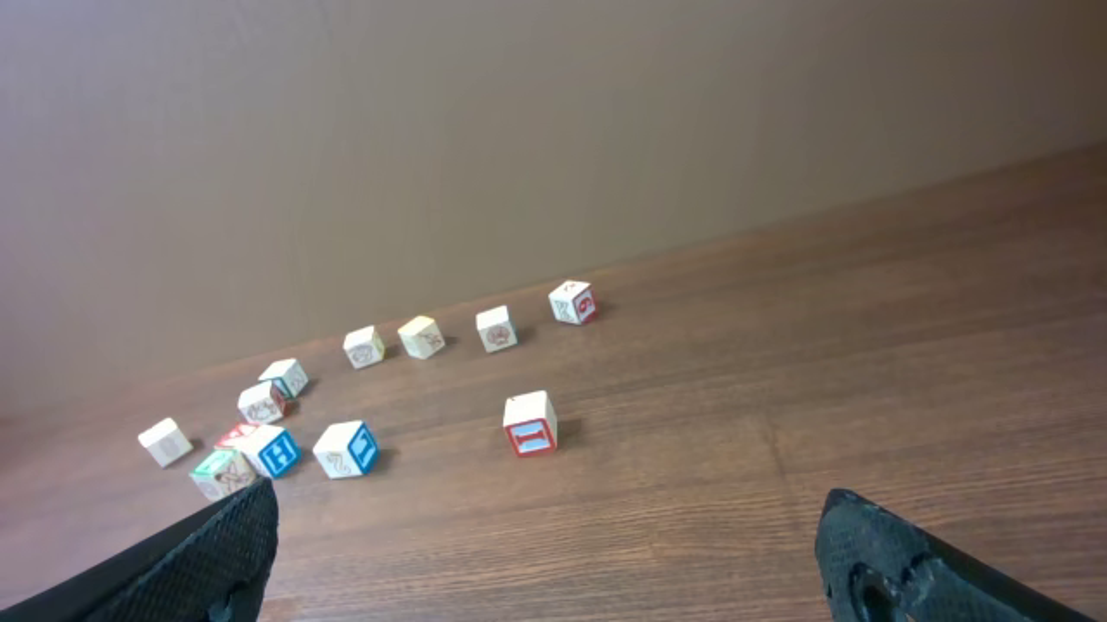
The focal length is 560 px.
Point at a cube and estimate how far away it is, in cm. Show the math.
Position in the image: (348, 450)
Endpoints: (331, 425), (361, 474)
Apparent size = √((361 − 331)² + (474 − 425)²) = 57 px
Physical size ≈ 4.5 cm
Depth = focal length × physical size ÷ apparent size = 560 × 4.5 ÷ 57 = 44.2 cm
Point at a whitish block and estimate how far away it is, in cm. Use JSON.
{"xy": [163, 439], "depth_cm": 51.9}
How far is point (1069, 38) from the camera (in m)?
0.494
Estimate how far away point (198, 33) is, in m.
0.534
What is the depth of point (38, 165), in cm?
60.7
